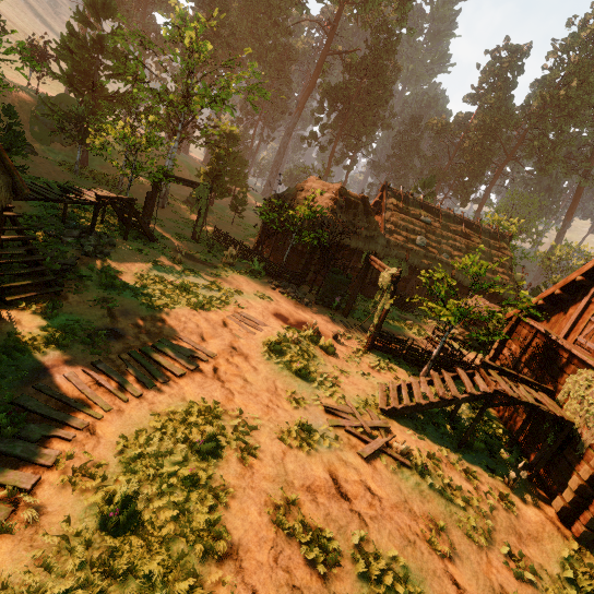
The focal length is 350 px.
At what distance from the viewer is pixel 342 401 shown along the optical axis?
1069 cm

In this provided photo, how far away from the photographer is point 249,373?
1036 centimetres

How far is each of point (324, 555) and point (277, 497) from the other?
125 centimetres

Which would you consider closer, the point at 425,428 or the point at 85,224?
the point at 425,428

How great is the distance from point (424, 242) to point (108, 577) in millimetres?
26875

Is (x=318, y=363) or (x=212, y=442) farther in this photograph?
(x=318, y=363)

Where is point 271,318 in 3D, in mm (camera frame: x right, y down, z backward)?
(-1118, 910, -14822)

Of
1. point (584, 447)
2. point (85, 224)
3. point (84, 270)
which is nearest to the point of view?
point (584, 447)

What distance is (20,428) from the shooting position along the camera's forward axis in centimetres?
595

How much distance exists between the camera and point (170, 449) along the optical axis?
677 centimetres

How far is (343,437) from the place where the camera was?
363 inches

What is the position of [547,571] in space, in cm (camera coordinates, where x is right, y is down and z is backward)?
(565, 621, -809)

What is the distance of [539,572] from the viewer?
799 centimetres

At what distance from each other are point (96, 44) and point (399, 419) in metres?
35.5

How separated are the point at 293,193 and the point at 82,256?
1509cm

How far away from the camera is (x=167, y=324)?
1099 centimetres

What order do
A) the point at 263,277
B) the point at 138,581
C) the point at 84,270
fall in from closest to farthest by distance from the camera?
1. the point at 138,581
2. the point at 84,270
3. the point at 263,277

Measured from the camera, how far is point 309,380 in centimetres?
1122

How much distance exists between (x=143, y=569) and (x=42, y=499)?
187 centimetres

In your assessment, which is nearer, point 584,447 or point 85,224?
point 584,447

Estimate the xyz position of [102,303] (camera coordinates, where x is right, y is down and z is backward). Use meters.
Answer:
(-6.14, 0.19, -10.77)

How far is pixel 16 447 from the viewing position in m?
5.62

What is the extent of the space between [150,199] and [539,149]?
210ft
